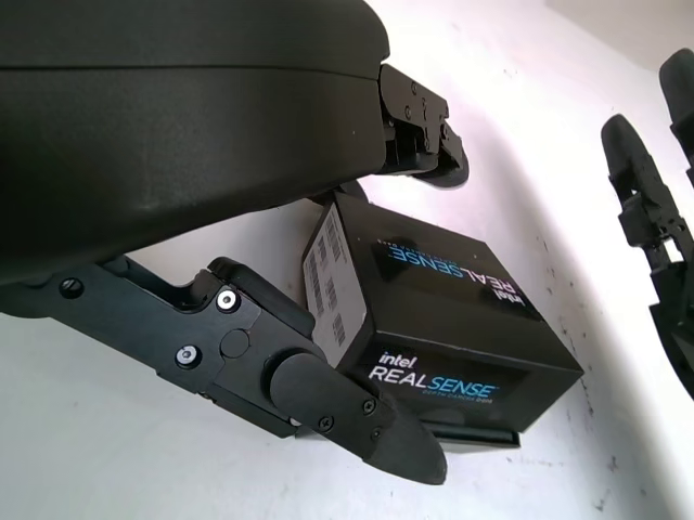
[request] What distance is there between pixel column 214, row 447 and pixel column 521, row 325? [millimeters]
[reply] 130 millimeters
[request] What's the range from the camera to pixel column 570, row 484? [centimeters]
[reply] 23 centimeters
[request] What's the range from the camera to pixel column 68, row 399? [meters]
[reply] 0.14 meters
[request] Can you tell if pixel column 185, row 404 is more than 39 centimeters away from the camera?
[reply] nope
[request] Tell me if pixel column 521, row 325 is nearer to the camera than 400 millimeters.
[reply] yep
